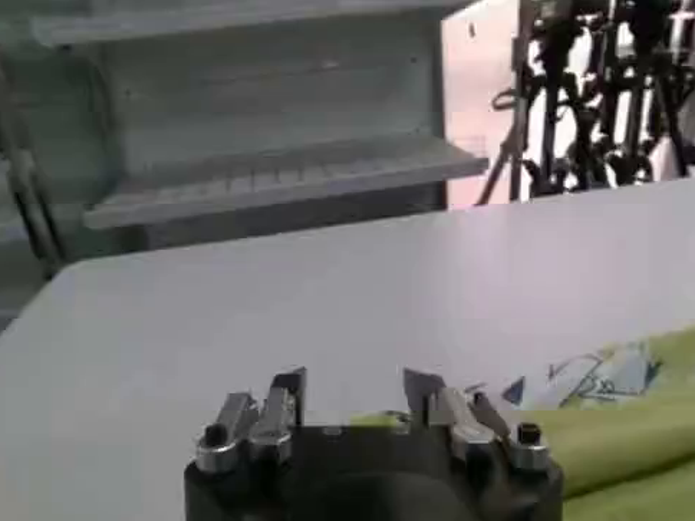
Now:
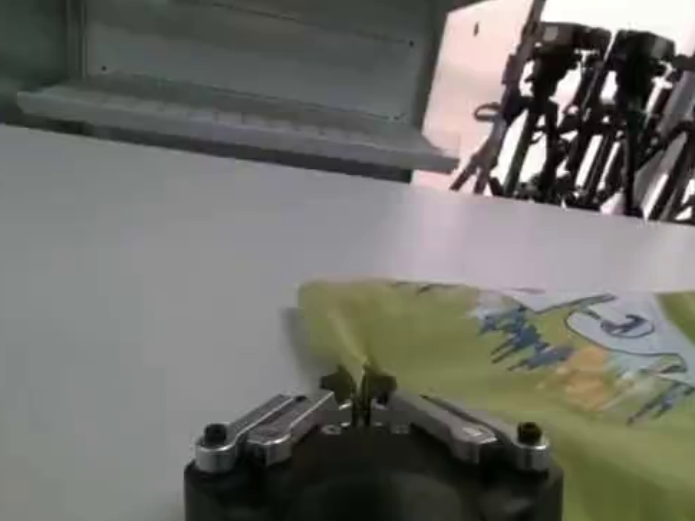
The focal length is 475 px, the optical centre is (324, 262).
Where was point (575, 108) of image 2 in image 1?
[592, 74]
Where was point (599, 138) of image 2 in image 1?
[627, 94]
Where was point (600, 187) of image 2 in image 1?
[643, 138]
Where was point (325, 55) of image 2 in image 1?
[335, 94]
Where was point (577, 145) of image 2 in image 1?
[606, 108]
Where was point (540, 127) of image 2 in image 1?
[562, 101]
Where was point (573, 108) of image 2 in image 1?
[591, 74]
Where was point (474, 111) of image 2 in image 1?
[492, 101]
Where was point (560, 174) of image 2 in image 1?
[596, 138]
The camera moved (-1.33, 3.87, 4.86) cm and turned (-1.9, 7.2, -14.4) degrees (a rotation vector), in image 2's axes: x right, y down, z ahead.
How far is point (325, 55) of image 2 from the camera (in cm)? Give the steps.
Match in image 1: (335, 94)
Lens distortion: small
With the camera's turn undone = (335, 94) rotated by (1.9, -7.2, 14.4) degrees = (320, 77)
Shift in y = 77 − 55 = 22 px
Pixels from centre = 77 − 262 = -185 px
Depth = (focal length × move down − pixels from centre × move ahead) ÷ shift = (475 × 3.87 − (-185) × 4.86) ÷ 22 = (1838.25 − (-899.1)) ÷ 22 = 2737.35 ÷ 22 = 124.4 cm
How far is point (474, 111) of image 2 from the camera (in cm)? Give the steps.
Match in image 1: (492, 101)
Lens distortion: small
With the camera's turn undone = (492, 101) rotated by (1.9, -7.2, 14.4) degrees = (464, 129)
Shift in y = 129 − 111 = 18 px
Pixels from centre = 129 − 262 = -133 px
Depth = (focal length × move down − pixels from centre × move ahead) ÷ shift = (475 × 3.87 − (-133) × 4.86) ÷ 18 = (1838.25 − (-646.38)) ÷ 18 = 2484.63 ÷ 18 = 138.0 cm
